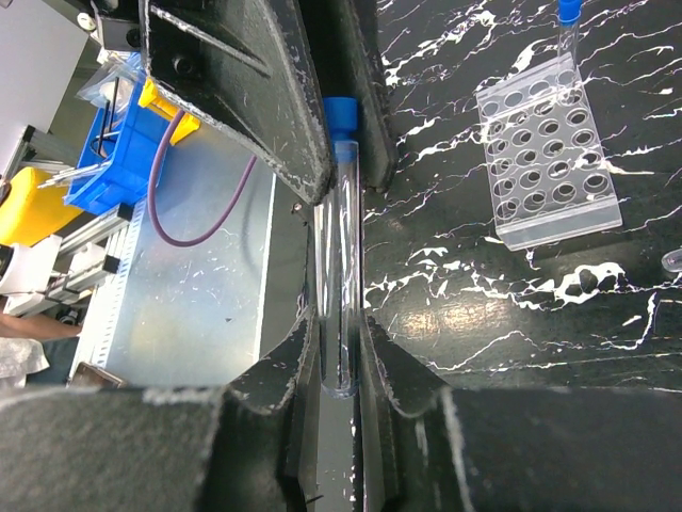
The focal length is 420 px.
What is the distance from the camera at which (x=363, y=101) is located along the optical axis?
0.376ft

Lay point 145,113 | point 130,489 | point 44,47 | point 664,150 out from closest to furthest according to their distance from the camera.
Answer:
point 130,489, point 664,150, point 145,113, point 44,47

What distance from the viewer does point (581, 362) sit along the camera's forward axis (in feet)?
0.864

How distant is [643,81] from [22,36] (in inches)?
105.91

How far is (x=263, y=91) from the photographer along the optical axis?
0.357 feet

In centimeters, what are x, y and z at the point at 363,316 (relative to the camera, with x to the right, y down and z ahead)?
(0.6, 1.7, 12.6)

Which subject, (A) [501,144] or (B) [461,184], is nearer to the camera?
(A) [501,144]

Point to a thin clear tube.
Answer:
(341, 245)

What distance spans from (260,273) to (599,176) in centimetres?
34.4

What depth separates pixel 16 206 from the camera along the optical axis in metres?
1.532

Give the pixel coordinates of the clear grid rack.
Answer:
[549,155]

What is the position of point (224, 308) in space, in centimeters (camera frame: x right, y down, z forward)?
(-14.5, 5.8, 50.0)

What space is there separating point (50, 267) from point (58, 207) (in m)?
0.898

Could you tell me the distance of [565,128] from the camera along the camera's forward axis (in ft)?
0.963

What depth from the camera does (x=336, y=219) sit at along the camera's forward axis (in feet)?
0.386

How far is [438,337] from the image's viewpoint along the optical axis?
1.077 feet

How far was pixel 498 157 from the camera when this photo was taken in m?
0.318

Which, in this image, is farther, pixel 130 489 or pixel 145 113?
pixel 145 113

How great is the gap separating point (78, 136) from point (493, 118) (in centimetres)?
245.0
